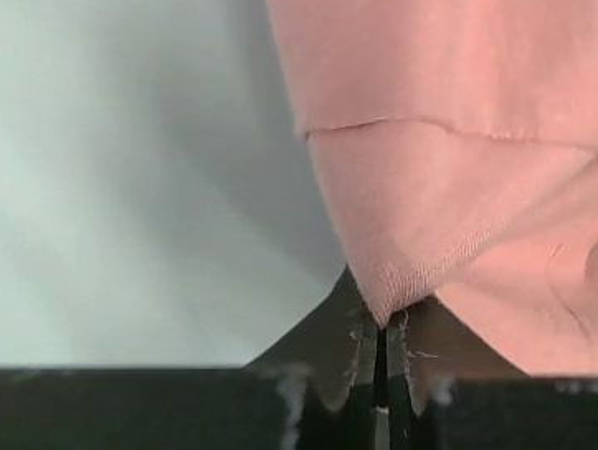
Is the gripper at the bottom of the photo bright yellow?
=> No, it's dark, nearly black.
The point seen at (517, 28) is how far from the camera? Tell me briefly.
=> 18.2 cm or so.
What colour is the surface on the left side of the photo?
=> The surface on the left is a pale greenish grey.
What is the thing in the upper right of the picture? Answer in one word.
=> Fabric
